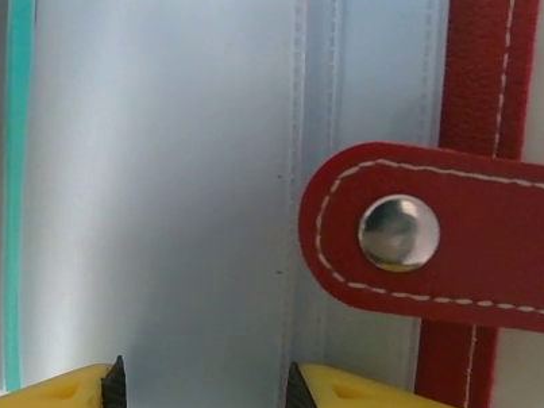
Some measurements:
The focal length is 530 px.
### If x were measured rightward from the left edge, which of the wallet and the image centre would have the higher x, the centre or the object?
The centre

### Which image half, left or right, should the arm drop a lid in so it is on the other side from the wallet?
Right

